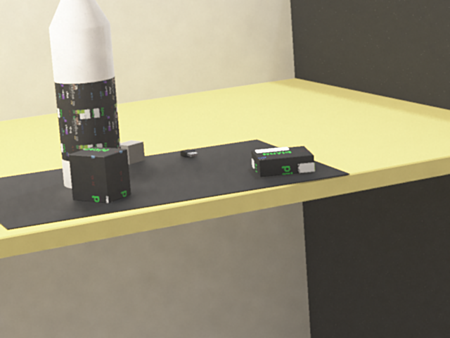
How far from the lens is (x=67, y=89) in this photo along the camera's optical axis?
6.729 ft

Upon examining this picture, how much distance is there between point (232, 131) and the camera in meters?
2.453

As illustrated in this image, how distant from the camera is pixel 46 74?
2.751 metres

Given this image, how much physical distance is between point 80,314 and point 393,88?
2.536 ft

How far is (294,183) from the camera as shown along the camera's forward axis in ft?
6.640

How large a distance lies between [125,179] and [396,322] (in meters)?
0.947

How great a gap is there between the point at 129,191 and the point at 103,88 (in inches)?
6.21

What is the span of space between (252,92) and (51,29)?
0.856 metres

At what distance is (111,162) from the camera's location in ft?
6.485

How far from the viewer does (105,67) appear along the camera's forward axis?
205.5 centimetres

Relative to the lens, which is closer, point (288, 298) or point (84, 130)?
point (84, 130)

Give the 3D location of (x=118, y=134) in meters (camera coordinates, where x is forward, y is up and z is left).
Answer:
(2.094, 0.051, 0.156)

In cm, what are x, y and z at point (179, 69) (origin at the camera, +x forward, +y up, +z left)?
(287.4, 20.0, 9.1)

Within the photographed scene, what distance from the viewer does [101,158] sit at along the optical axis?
196.6cm

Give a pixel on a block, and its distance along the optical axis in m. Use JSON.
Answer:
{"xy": [134, 151], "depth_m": 2.234}

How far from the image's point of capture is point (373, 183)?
2.081m

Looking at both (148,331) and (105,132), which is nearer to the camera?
(105,132)

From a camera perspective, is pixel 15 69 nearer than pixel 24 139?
No
